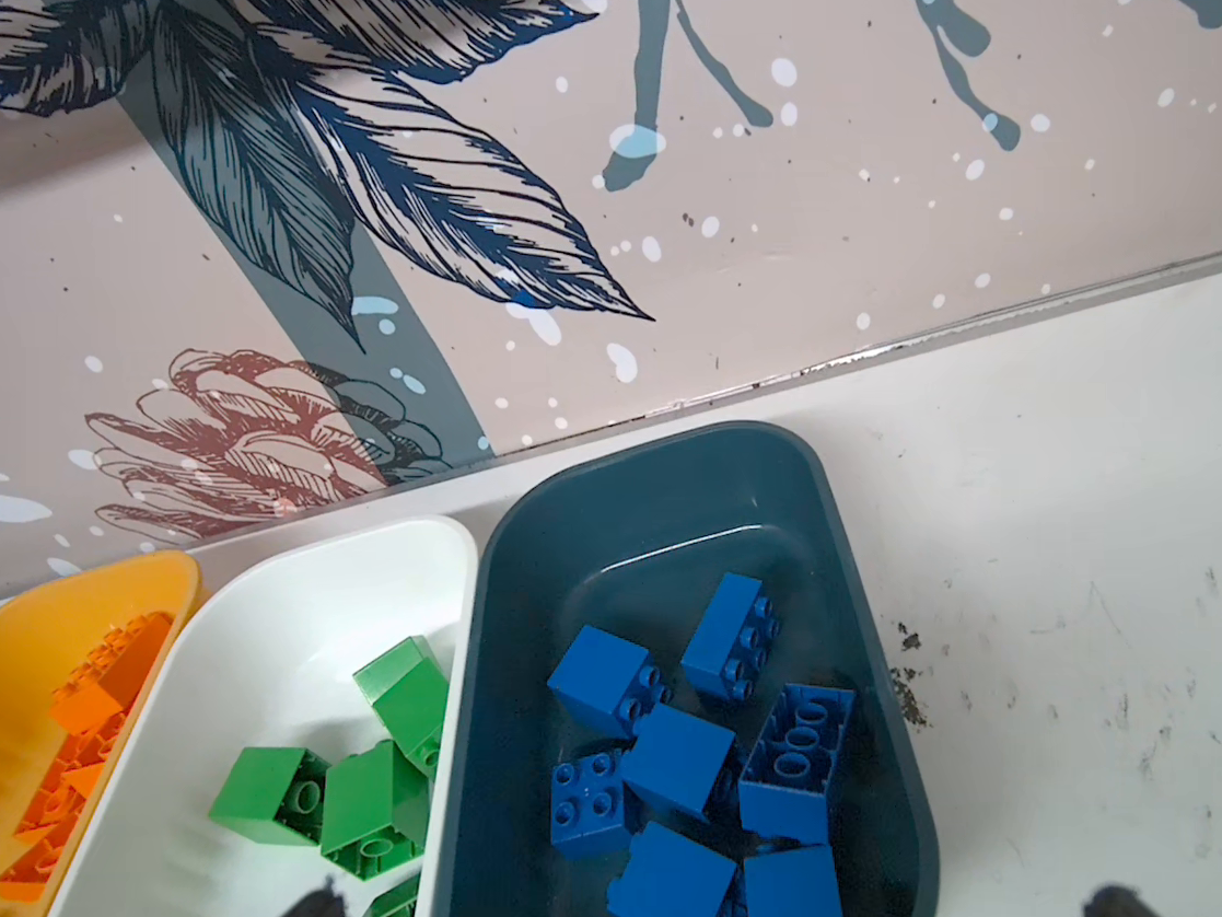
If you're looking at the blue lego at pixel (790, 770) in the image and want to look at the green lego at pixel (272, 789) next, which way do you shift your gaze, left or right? left
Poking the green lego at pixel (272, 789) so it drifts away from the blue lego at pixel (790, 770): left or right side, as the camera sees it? right
